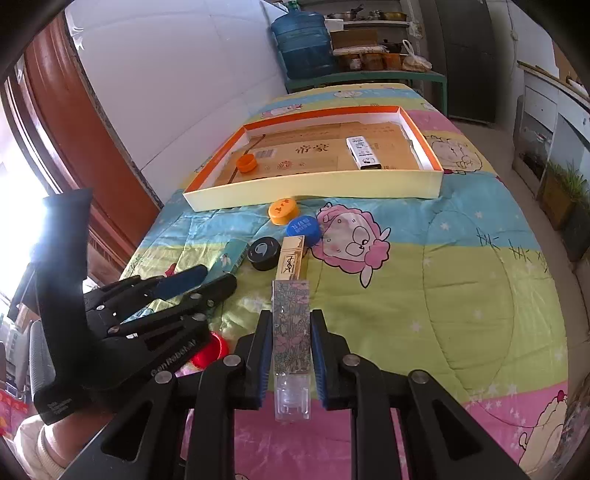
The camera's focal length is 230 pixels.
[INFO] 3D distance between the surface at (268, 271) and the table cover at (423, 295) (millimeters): 126
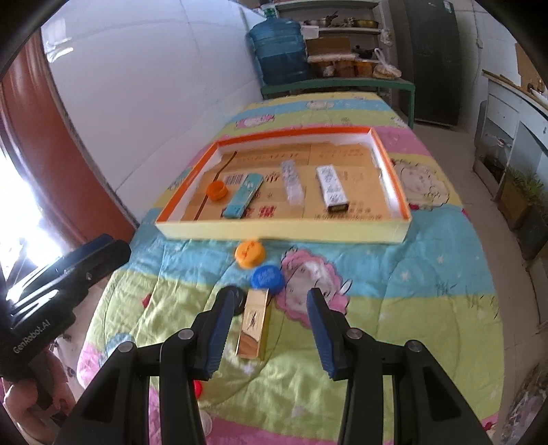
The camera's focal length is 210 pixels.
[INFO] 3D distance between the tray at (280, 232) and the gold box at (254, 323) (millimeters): 94
